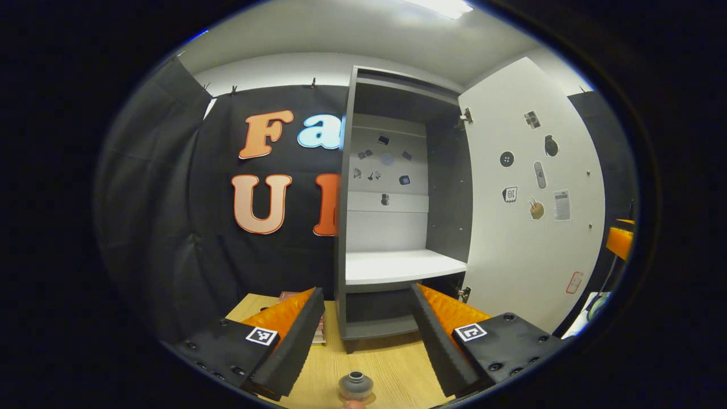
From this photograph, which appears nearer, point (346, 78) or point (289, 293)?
point (289, 293)

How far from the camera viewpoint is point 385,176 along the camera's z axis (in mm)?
684

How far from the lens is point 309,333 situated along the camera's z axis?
9.2 cm

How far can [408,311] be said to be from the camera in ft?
1.590

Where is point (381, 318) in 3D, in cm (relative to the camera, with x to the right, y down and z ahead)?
(5.8, 38.3, 45.4)

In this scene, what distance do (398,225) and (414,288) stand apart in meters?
0.553

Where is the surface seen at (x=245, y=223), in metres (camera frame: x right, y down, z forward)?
(-0.549, 0.088, 0.729)

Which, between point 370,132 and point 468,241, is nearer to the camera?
point 468,241

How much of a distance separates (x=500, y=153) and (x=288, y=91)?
1103mm

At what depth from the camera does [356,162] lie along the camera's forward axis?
0.668 metres

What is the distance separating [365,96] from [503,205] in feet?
1.765

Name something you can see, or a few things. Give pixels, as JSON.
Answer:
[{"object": "wooden tabletop", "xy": [392, 363]}]

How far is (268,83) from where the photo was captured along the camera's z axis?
0.779 metres

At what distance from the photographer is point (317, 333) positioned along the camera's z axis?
400 mm

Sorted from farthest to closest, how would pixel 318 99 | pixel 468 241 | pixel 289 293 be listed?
pixel 318 99 > pixel 289 293 > pixel 468 241

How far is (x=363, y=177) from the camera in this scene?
668mm

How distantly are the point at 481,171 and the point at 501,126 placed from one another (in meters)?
0.151

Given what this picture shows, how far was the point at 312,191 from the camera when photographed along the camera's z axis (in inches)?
31.32
